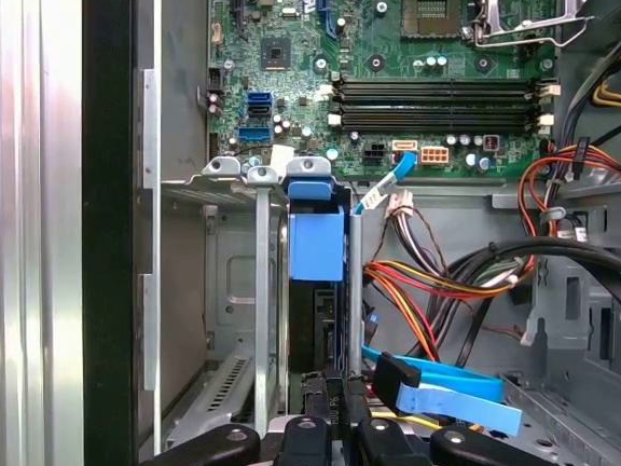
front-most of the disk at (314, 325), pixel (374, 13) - the disk at (314, 325)
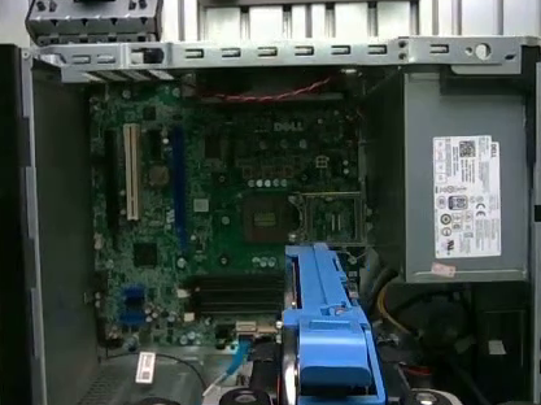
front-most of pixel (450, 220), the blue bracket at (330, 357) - the blue bracket at (330, 357)
